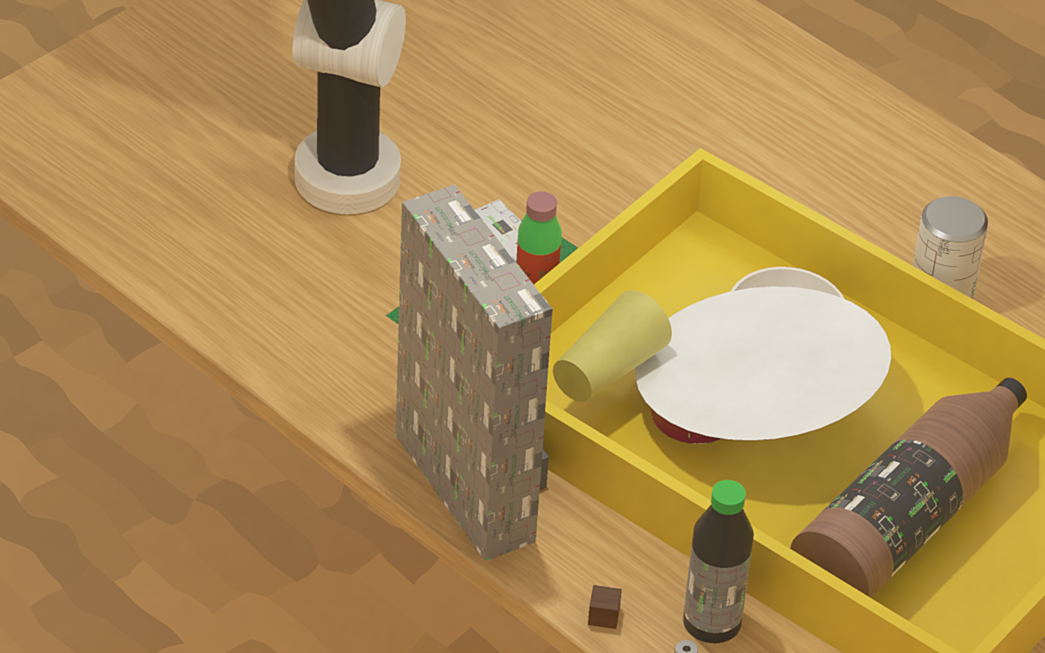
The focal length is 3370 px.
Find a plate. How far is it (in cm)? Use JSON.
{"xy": [766, 363], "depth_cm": 326.9}
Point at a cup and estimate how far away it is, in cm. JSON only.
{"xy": [613, 345], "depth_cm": 321.5}
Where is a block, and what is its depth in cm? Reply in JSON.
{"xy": [604, 606], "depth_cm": 307.6}
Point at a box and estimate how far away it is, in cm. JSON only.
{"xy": [471, 370], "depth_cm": 302.0}
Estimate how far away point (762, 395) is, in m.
3.228
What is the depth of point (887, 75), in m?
4.657
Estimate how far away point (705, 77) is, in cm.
365.9
